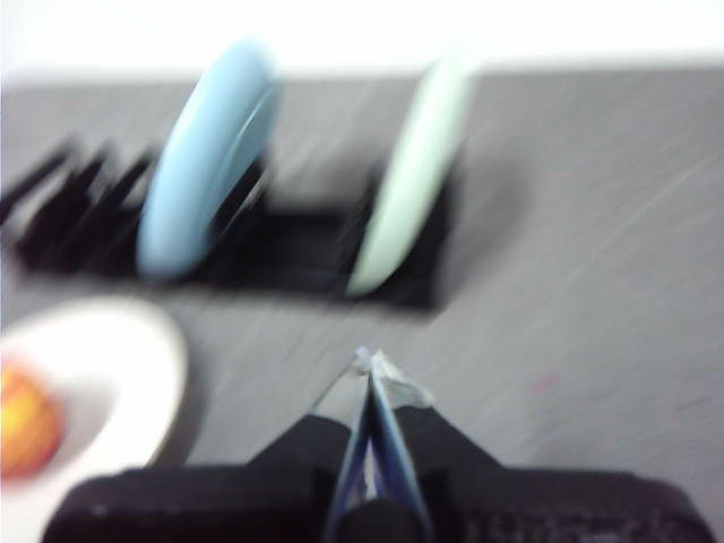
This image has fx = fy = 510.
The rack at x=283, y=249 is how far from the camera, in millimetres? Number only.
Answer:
471
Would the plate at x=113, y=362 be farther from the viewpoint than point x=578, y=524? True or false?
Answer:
true
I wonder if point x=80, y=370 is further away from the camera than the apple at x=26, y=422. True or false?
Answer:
true
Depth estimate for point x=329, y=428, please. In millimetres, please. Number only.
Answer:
91
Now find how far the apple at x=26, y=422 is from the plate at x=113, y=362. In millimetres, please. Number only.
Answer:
87
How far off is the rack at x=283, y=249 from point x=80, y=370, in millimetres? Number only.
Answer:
187
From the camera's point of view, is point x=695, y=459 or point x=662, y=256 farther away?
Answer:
point x=662, y=256
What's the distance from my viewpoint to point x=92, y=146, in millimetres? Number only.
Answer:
683
